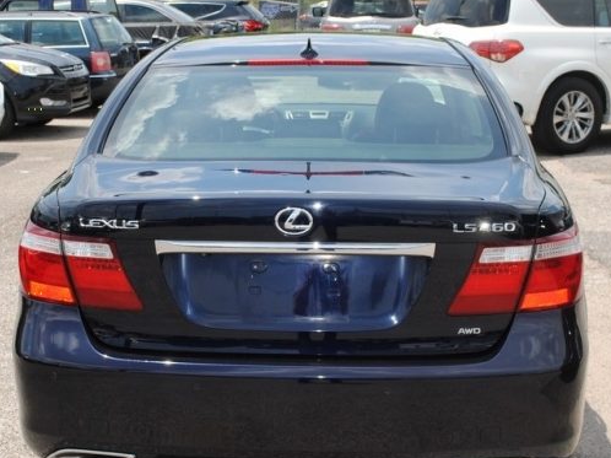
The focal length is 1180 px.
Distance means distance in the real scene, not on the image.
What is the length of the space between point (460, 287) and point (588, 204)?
271 inches

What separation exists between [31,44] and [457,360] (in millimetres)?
13971

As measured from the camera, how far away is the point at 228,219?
3.32 meters

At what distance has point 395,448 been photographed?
334 centimetres

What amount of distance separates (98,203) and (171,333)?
44cm

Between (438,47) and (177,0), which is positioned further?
(177,0)

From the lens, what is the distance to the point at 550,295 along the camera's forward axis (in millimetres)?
3471

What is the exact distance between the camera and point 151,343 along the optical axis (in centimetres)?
339

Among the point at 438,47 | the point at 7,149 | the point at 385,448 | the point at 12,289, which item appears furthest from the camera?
the point at 7,149

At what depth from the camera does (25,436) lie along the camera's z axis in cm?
357

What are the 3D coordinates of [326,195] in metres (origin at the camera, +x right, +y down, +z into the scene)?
(0.06, -0.09, 3.36)

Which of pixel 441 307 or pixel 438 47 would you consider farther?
pixel 438 47

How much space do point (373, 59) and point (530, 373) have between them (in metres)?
1.59

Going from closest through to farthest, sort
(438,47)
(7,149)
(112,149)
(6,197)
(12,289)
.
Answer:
(112,149) < (438,47) < (12,289) < (6,197) < (7,149)

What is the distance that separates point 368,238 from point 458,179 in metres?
0.44

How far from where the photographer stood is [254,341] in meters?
3.35

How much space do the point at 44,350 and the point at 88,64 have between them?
13.5m

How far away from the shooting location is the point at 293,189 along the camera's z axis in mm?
3413

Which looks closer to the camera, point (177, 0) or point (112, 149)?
point (112, 149)

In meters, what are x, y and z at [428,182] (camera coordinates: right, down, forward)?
(0.37, -0.14, 3.53)

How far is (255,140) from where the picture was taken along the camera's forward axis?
4.04 metres

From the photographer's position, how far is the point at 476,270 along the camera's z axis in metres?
3.37

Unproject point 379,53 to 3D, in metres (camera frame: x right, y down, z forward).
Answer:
(0.29, -0.68, 4.61)
